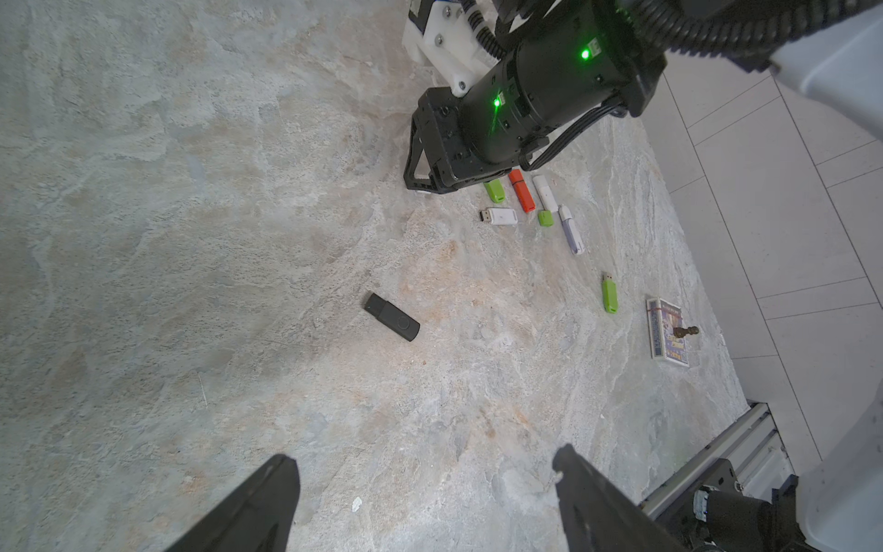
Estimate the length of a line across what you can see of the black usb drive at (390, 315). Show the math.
Physical size ≈ 5.2 cm
Opposite edges: (368, 299), (416, 334)
Size in pixels = √((416 − 368)² + (334 − 299)²) = 59 px
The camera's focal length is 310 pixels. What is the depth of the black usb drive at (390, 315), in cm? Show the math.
Depth = focal length × physical size ÷ size in pixels = 310 × 5.2 ÷ 59 = 27.3 cm
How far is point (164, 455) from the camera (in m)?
0.19
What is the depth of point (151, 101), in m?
0.23
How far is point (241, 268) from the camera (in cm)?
23.2
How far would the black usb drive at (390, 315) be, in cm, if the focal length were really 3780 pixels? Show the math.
Depth = focal length × physical size ÷ size in pixels = 3780 × 5.2 ÷ 59 = 333.2 cm
